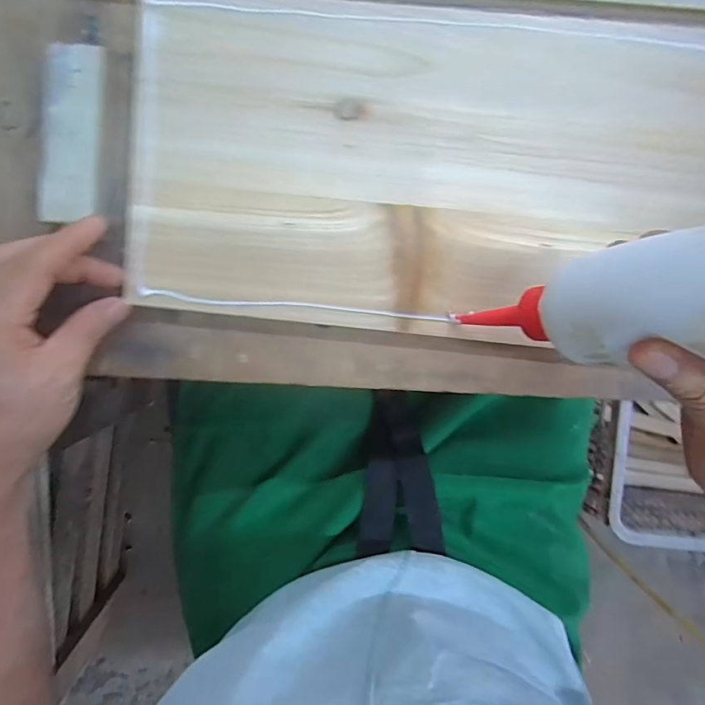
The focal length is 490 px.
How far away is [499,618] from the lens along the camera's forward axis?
32.9 cm

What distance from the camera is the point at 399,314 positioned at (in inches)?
12.59

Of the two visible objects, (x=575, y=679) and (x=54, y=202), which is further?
(x=575, y=679)

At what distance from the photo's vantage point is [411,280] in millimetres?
318

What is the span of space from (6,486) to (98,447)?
580 mm

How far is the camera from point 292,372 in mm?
323

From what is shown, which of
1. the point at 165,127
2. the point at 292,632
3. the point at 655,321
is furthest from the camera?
the point at 165,127

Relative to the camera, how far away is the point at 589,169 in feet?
1.06

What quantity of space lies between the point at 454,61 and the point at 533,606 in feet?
1.22

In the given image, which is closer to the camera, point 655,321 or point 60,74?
point 655,321

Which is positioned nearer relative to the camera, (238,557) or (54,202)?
(54,202)

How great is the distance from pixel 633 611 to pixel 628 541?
540mm

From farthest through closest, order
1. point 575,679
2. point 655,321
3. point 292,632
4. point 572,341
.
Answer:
point 575,679 > point 292,632 > point 572,341 > point 655,321

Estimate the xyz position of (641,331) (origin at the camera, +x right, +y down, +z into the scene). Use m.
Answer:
(0.115, -0.008, 0.192)

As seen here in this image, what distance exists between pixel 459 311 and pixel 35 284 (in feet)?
0.80

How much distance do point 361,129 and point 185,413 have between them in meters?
0.27

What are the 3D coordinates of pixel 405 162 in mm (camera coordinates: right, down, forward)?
(35, -126, 317)

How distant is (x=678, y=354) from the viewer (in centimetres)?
19.0

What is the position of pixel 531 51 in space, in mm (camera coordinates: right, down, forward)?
(118, -199, 314)

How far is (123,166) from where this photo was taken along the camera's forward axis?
0.30 metres

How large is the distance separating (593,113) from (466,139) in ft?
0.30

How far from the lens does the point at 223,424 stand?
0.42 metres

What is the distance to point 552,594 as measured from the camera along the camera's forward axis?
38.7 cm
